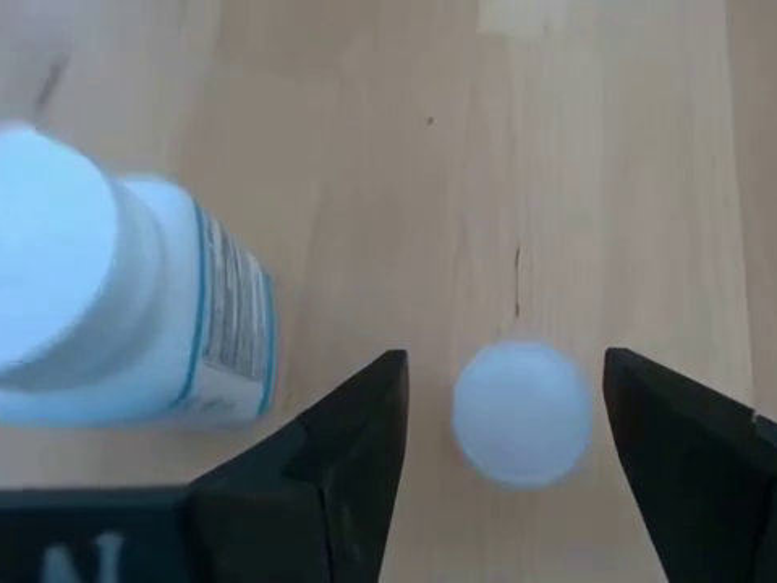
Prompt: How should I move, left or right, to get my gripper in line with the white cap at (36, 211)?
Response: From what I can see, left.

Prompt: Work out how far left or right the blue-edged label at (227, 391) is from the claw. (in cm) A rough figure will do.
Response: About 7 centimetres left.

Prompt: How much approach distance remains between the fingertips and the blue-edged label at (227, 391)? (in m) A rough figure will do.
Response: Approx. 0.01 metres.

